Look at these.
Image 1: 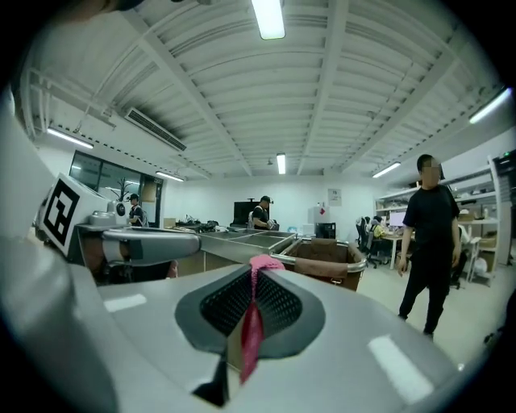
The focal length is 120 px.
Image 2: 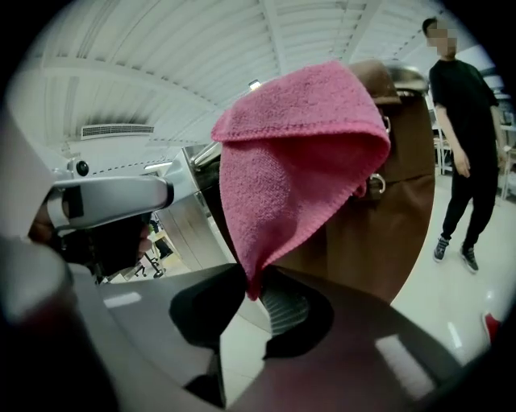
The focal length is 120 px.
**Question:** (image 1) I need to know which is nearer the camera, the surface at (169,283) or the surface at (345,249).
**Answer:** surface at (169,283)

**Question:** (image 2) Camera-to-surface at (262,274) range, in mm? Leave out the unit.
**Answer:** 95

